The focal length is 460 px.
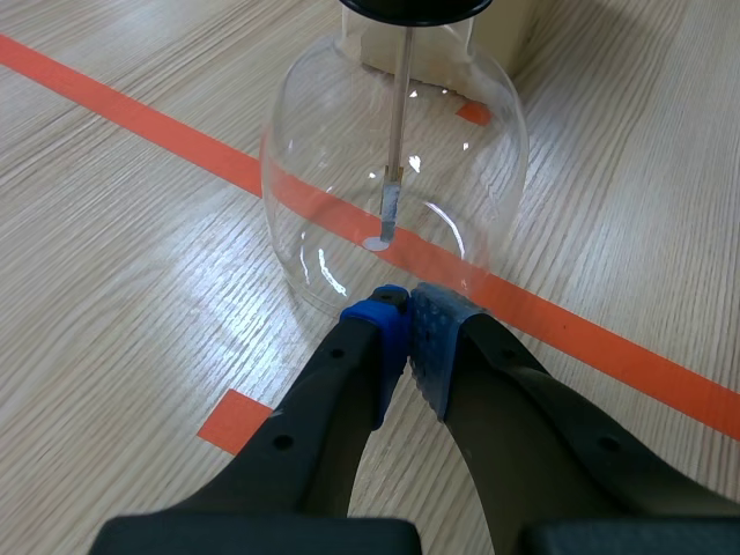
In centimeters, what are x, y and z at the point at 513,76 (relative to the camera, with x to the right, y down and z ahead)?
(8.8, -13.2, 28.4)

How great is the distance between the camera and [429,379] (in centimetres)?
13.2

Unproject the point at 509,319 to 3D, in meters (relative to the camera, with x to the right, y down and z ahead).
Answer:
(0.058, 0.014, 0.193)

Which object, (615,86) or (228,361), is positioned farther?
(615,86)

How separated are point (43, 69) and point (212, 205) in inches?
5.98

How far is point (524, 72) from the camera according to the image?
0.288m

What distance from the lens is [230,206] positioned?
217mm

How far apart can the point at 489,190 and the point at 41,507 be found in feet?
0.734

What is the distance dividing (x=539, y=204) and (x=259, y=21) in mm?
222

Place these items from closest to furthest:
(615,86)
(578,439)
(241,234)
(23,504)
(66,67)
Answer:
(578,439)
(23,504)
(241,234)
(66,67)
(615,86)

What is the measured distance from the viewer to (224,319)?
0.186 meters

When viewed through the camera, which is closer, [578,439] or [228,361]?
[578,439]

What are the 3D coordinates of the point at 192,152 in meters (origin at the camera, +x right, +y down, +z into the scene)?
(-0.094, -0.070, 0.234)

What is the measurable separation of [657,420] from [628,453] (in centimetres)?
12.2

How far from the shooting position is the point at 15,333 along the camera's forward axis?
177 millimetres

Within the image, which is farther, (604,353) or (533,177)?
(533,177)

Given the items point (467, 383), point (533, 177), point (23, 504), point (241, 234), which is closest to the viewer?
point (467, 383)

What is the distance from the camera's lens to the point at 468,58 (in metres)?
0.256

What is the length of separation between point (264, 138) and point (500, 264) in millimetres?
140

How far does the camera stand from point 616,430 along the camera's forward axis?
0.260ft

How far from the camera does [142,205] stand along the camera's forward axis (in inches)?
8.42

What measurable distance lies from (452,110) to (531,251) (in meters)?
0.104

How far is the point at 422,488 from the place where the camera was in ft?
0.509
